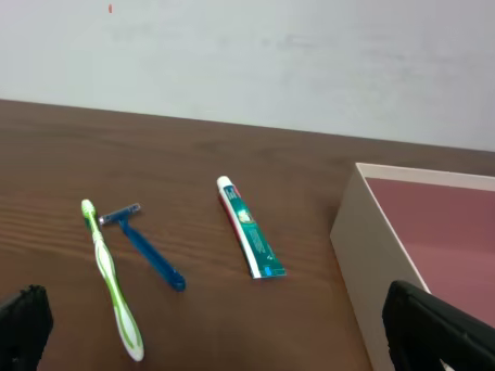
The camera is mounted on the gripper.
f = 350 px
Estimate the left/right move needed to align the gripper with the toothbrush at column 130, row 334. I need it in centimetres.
left 5.5 cm
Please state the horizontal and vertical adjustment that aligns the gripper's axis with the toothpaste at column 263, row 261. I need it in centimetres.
right 5.0 cm; down 14.1 cm
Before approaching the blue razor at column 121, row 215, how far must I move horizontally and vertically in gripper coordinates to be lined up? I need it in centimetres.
left 9.3 cm; down 12.9 cm
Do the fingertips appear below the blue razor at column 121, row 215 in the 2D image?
yes
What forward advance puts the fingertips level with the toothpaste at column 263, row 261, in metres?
0.186 m
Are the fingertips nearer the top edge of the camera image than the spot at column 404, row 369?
yes
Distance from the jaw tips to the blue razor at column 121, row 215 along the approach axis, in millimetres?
246 mm
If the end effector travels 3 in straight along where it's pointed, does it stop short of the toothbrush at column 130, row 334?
yes
